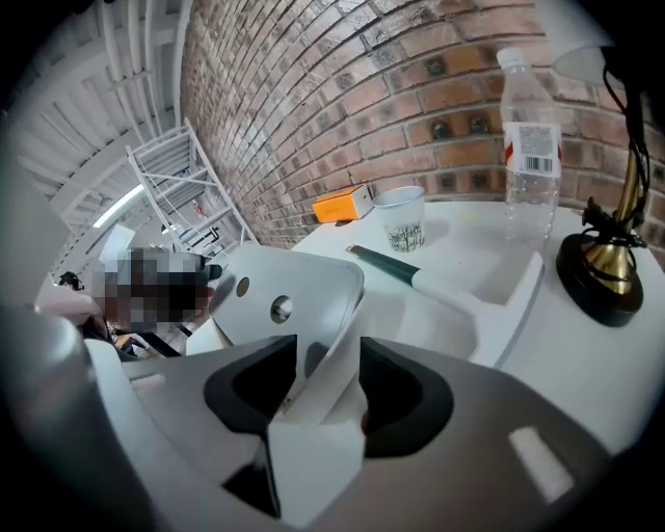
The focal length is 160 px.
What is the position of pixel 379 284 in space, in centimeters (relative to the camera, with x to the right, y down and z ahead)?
(5.9, 2.6, 19.6)

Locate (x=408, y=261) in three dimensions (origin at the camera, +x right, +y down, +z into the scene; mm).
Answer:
(104, -3, 204)

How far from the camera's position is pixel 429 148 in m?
0.24

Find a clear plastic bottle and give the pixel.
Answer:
(528, 130)

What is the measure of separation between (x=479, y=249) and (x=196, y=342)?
1.761 feet

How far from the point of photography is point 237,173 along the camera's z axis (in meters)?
0.83

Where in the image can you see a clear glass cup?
(402, 218)

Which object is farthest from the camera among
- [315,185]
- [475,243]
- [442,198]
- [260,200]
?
[260,200]

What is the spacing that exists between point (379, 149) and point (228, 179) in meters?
1.23

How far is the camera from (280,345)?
0.296 feet

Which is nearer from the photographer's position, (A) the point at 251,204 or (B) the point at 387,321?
(B) the point at 387,321

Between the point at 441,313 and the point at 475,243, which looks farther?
the point at 475,243

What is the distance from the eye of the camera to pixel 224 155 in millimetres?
792

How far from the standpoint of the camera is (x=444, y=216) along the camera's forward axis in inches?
9.74

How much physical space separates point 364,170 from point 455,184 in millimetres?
219

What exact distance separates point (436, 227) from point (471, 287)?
5.34 inches

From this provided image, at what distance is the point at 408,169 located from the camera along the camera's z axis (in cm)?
29.6

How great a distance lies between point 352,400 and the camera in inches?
4.17

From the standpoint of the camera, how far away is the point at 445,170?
0.25 m
